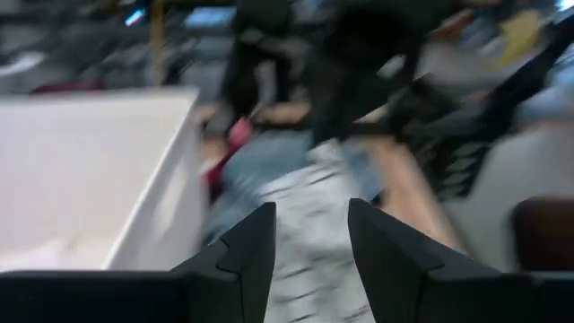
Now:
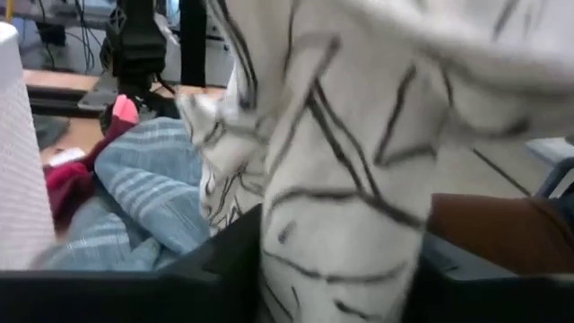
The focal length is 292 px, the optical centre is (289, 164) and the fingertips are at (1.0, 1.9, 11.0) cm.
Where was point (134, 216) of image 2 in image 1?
[249, 202]
